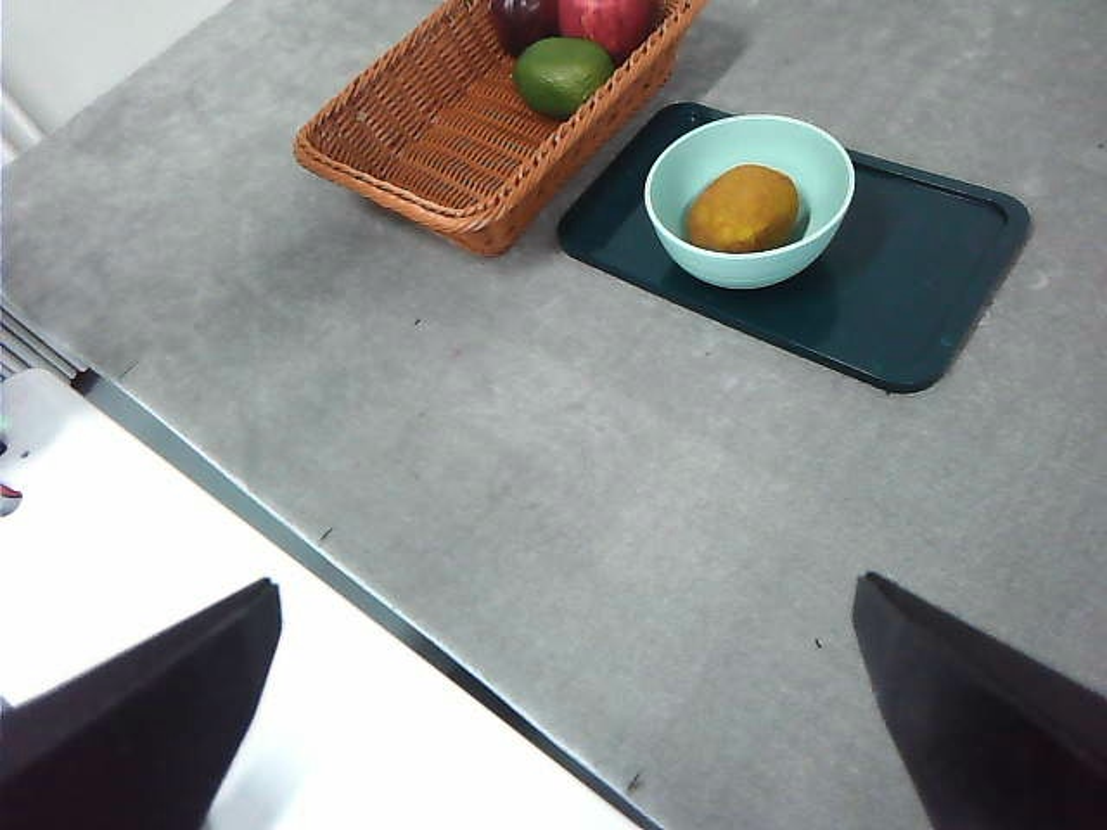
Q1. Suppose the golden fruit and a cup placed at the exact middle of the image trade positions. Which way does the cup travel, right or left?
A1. right

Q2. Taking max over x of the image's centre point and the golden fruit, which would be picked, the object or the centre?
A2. the object

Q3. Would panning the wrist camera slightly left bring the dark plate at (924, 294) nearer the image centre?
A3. no

